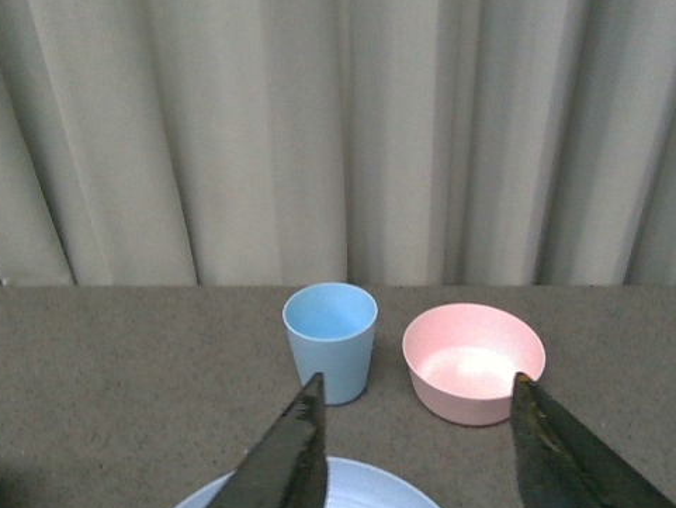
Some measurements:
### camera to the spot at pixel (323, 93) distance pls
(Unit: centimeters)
About 53.3 centimeters.

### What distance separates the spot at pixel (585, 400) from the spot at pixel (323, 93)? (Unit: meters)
Estimated: 0.365 meters.

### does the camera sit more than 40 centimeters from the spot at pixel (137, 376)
yep

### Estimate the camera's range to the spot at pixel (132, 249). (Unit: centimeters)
Its depth is about 61.9 centimeters.

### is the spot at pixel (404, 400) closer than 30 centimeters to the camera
nope

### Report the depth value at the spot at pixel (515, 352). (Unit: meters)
The spot at pixel (515, 352) sits about 0.498 meters away.

